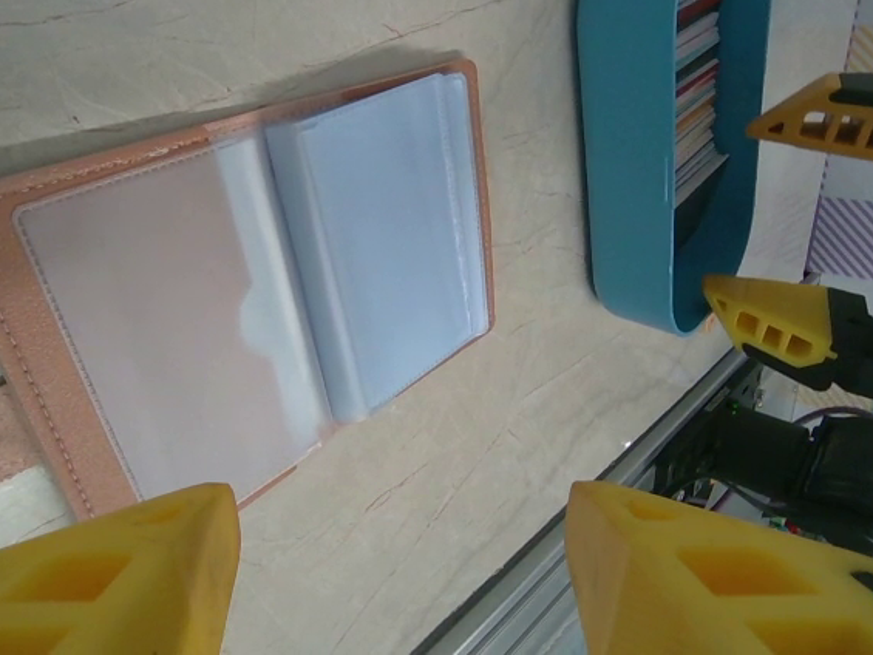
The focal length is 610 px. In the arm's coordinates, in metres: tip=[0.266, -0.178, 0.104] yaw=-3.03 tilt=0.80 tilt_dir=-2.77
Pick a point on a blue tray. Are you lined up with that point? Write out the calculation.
Blue tray: pixel (646, 280)
Going straight down, the gripper lands at: (164, 367)
Error right in the image ≈ 0.206 m
Error up in the image ≈ -0.011 m (as if seen from straight overhead; perspective puts the point's pixel above the landing spot)
Image right, in the arm's axes = (cos(yaw), sin(yaw)) = (cos(-3.03), sin(-3.03)) = (-0.994, -0.111)
Image up, in the arm's axes = (-sin(yaw), cos(yaw)) = (0.111, -0.994)
Move = error right × image right + error up × image up = 0.206 × (-0.994, -0.111) + (-0.011) × (0.111, -0.994) = (-0.206, -0.012) m
Target = tip + move = (0.266, -0.178) + (-0.206, -0.012) = (0.060, -0.190) m
Distance to move = √((-0.206)² + (-0.012)²) = 0.206 m
Lined up (within 0.02 m)? 0.206 ≥ 0.02, so no
